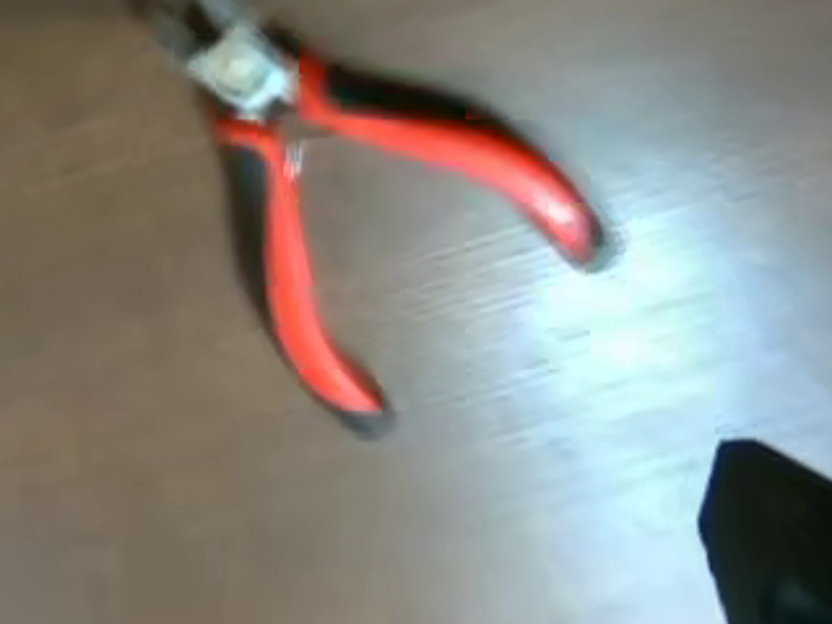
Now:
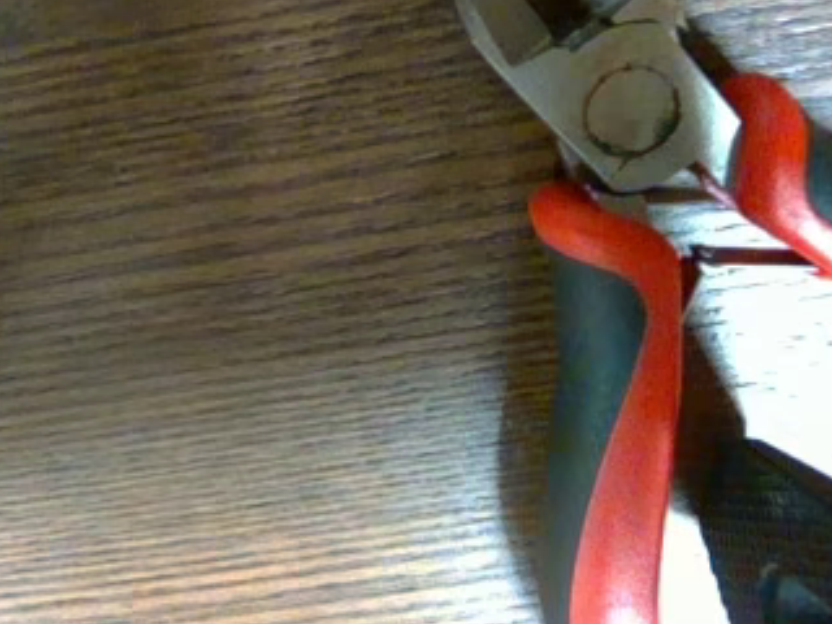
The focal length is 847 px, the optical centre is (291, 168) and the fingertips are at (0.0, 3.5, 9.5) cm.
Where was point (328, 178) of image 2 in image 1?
[120, 125]
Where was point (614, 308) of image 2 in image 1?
[257, 163]
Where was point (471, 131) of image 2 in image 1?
[178, 99]
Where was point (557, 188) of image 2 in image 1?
[221, 117]
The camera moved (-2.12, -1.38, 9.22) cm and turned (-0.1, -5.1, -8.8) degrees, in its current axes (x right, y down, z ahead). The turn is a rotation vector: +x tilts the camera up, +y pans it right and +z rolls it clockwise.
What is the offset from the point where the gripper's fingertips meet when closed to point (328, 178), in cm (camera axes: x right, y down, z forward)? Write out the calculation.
In image 1: (120, 125)
Lens distortion: small
Corrected for the turn = (120, 125) rotated by (0.1, 5.1, 8.8) degrees = (206, 105)
Parallax in x = 206 - 328 = -122 px
Pixels from centre = 206 - 291 = -85 px
Depth = (focal length × move right - pixels from centre × move ahead) / parallax = (847 × (-2.12) - (-85) × 9.22) / (-122) = (-1795.64 - (-783.7)) / (-122) = -1011.94 / (-122) = 8.3 cm
Right of the camera = (x - centre x) × depth / focal length = (328 - 291) × 8.3 / 847 = 0.4 cm
Down from the camera = (y - centre y) × depth / focal length = (178 - 168) × 8.3 / 847 = 0.1 cm
Offset = (right, down, depth) - fingertips = (0.4, 0.1, 8.3) - (0.0, 3.5, 9.5) = (0.4, -3.4, -1.2) cm
Would the fingertips close on that exact spot? no
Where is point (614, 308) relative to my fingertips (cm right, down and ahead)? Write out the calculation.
In image 1: (257, 163)
Lens distortion: small
Corrected for the turn = (257, 163) rotated by (0.1, 5.1, 8.8) degrees = (333, 162)
Parallax in x = 333 - 614 = -281 px
Pixels from centre = 333 - 291 = 42 px
Depth = (focal length × move right - pixels from centre × move ahead) / parallax = (847 × (-2.12) - 42 × 9.22) / (-281) = (-1795.64 - 387.24) / (-281) = -2182.88 / (-281) = 7.8 cm
Right of the camera = (x - centre x) × depth / focal length = (614 - 291) × 7.8 / 847 = 3.0 cm
Down from the camera = (y - centre y) × depth / focal length = (308 - 168) × 7.8 / 847 = 1.3 cm
Offset = (right, down, depth) - fingertips = (3.0, 1.3, 7.8) - (0.0, 3.5, 9.5) = (3.0, -2.2, -1.7) cm
Would the fingertips close on that exact spot? no
